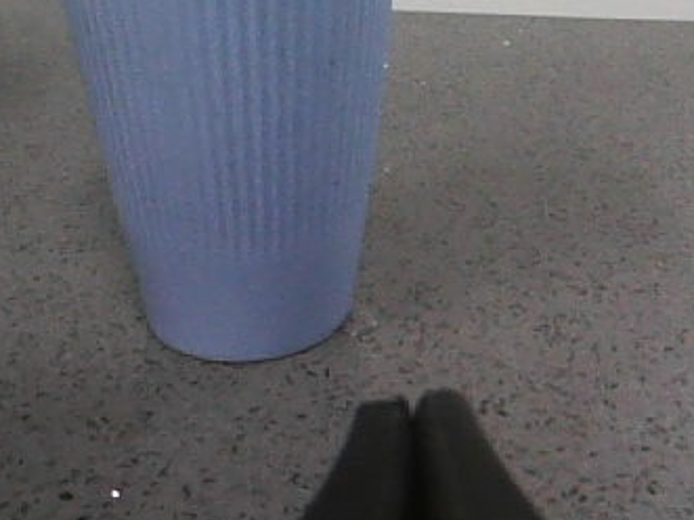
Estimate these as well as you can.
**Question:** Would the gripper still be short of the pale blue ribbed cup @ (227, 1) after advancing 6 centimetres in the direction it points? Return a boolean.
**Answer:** True

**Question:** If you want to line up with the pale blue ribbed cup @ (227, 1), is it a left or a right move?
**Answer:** left

